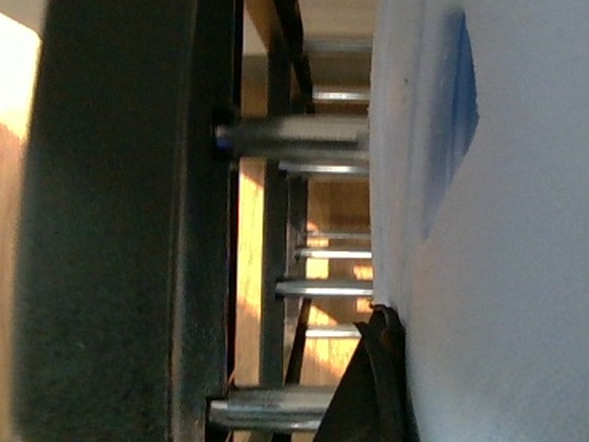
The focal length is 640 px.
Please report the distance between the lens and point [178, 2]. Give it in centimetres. Roughly 10.0 cm
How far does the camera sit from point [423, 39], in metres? Roughly 0.083 m
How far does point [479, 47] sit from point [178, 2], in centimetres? Roughly 5.2 cm
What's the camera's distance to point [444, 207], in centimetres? Roughly 7.4 cm
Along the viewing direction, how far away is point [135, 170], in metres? Roughly 0.096 m
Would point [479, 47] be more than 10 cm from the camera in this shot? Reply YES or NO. NO
